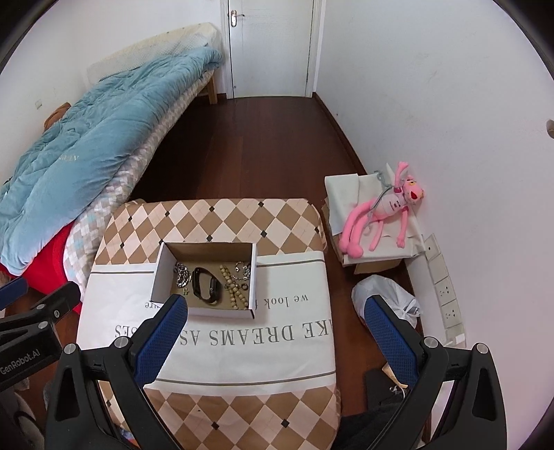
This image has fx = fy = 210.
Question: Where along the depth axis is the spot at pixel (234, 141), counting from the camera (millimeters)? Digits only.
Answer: 1442

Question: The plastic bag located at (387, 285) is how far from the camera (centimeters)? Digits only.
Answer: 71.8

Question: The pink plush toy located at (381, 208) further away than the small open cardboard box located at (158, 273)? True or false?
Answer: true

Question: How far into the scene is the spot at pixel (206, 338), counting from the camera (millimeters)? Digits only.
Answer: 341

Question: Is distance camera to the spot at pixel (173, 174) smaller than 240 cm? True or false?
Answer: true

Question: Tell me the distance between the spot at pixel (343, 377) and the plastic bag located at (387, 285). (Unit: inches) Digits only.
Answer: 15.5

